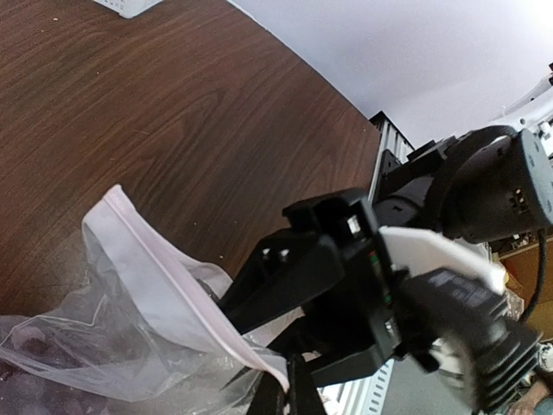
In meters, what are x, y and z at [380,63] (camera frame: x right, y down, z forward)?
(0.202, -0.320, 0.530)

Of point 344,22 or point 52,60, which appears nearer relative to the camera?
point 52,60

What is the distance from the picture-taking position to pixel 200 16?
1.336 feet

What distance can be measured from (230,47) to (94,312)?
1.390 feet

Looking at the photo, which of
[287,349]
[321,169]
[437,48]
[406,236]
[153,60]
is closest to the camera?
[406,236]

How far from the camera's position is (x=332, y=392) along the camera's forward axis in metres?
0.29

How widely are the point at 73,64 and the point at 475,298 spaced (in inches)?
16.20

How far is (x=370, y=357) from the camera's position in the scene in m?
0.12

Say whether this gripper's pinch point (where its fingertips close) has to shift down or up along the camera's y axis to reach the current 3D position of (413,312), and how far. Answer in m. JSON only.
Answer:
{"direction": "up", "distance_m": 0.021}

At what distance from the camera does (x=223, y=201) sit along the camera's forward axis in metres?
0.31

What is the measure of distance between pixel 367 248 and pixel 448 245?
38mm

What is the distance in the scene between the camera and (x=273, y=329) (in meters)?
0.28

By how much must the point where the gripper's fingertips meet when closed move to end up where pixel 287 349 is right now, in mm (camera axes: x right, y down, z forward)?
(1, 23, 62)

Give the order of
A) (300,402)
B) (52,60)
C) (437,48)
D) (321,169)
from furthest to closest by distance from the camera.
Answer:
(437,48) > (321,169) > (52,60) > (300,402)

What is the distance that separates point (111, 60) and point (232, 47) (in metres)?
0.20

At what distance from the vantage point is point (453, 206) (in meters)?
0.15

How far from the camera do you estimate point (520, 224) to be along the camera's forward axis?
0.379 feet

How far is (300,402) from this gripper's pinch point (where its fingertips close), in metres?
0.03

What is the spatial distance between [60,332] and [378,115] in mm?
687

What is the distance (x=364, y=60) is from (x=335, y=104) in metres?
0.13

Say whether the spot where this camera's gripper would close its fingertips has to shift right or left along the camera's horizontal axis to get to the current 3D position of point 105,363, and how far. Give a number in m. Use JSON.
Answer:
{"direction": "left", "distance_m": 0.144}

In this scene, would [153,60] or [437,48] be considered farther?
[437,48]

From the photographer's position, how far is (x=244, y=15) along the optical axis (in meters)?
0.48

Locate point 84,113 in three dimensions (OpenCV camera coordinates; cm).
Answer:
(-21.2, -10.9, 24.6)

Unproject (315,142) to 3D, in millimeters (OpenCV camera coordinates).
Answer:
(49, -115, 439)

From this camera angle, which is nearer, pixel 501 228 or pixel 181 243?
pixel 501 228

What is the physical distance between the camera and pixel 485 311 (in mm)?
62
